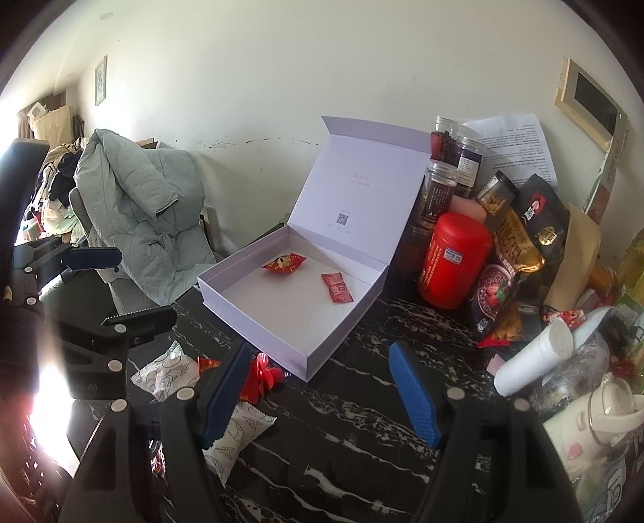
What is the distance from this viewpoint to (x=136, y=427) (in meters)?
0.06

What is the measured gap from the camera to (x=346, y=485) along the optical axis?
195 mm

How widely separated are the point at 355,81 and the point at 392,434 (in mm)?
682

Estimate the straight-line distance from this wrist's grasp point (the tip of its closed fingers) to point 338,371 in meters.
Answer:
0.21

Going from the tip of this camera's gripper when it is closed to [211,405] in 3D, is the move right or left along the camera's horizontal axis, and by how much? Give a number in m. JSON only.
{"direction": "left", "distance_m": 0.038}

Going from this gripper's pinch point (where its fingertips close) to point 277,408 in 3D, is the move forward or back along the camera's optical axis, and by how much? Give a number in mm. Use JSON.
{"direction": "forward", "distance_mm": 138}

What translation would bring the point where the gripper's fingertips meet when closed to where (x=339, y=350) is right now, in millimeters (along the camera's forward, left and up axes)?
(213, -27, -66)

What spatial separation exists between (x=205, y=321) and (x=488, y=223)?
54.9cm

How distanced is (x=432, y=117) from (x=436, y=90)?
2.69 inches

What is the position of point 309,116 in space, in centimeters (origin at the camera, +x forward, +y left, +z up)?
(55.0, 2.8, 42.5)

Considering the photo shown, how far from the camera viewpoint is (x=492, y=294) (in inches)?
12.91

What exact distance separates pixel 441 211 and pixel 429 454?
0.38 meters

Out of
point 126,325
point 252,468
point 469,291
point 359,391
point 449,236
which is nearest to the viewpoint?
point 126,325

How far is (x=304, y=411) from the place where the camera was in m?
0.27

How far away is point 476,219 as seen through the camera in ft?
1.29

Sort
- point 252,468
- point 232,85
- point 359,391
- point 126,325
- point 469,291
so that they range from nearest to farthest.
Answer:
point 126,325, point 252,468, point 359,391, point 469,291, point 232,85

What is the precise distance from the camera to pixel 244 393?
0.26 meters

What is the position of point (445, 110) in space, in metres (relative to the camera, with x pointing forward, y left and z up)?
(0.389, -0.270, 0.360)

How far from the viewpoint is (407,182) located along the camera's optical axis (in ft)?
1.31

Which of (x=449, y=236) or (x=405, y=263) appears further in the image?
(x=405, y=263)

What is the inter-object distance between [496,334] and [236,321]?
41.3 cm

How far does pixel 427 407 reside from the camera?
7.1cm

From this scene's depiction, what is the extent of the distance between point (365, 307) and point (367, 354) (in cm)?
7.9

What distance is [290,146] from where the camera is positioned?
626mm

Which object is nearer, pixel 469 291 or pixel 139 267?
pixel 469 291

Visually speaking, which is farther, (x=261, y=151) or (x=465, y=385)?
(x=261, y=151)

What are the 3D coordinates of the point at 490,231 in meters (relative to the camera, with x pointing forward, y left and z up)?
(0.405, -0.344, 0.094)
